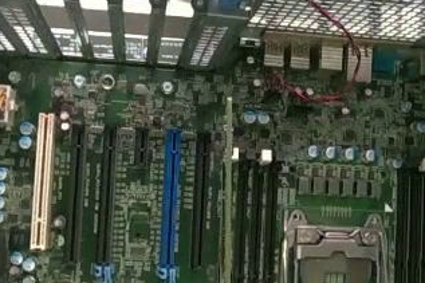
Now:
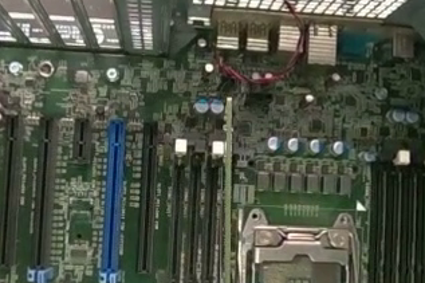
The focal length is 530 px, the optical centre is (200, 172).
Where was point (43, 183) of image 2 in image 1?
[108, 186]
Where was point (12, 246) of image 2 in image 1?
[77, 244]
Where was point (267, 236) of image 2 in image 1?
[307, 235]
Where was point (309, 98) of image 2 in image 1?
[344, 111]
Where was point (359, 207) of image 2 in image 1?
[387, 208]
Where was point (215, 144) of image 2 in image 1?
[264, 152]
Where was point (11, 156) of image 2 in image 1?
[78, 162]
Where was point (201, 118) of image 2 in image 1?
[248, 128]
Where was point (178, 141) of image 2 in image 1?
[232, 149]
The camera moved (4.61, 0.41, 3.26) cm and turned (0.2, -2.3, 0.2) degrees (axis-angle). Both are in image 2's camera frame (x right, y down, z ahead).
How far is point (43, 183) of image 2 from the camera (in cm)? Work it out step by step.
Match in image 1: (108, 186)
Lens distortion: small
Corrected for the turn = (108, 186) rotated by (-0.2, 2.3, -0.2) degrees = (130, 188)
Shift in x = 130 − 43 = 87 px
Pixels from centre = 130 − 200 = -70 px
Depth = (focal length × move right − pixels from centre × move ahead) ÷ shift = (530 × 4.61 − (-70) × 3.26) ÷ 87 = (2443.3 − (-228.2)) ÷ 87 = 2671.5 ÷ 87 = 30.7 cm
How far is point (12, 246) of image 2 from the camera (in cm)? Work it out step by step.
Match in image 1: (77, 244)
Lens distortion: small
Corrected for the turn = (77, 244) rotated by (-0.2, 2.3, -0.2) degrees = (99, 246)
Shift in x = 99 − 12 = 87 px
Pixels from centre = 99 − 200 = -101 px
Depth = (focal length × move right − pixels from centre × move ahead) ÷ shift = (530 × 4.61 − (-101) × 3.26) ÷ 87 = (2443.3 − (-329.26)) ÷ 87 = 2772.56 ÷ 87 = 31.9 cm
